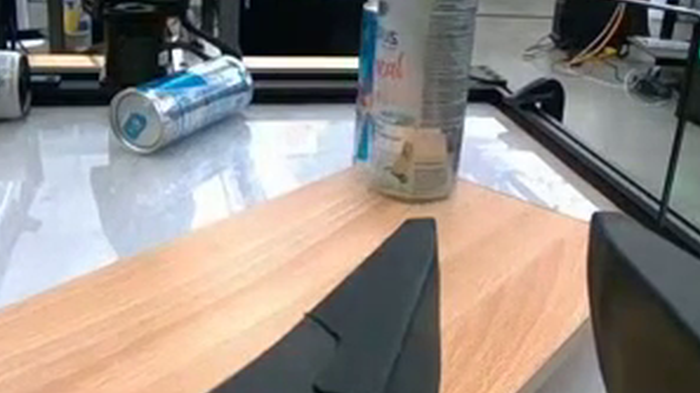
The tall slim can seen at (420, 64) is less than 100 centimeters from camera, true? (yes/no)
Yes
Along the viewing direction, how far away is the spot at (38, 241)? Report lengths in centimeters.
Depth: 48.7 centimeters.
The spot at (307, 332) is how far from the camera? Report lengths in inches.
It's roughly 2.9 inches from the lens.
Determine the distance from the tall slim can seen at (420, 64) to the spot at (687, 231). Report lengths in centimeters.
Estimated: 23.8 centimeters.
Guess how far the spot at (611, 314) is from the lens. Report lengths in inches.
The camera is 3.8 inches from the spot at (611, 314).
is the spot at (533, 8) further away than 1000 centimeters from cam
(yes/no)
No
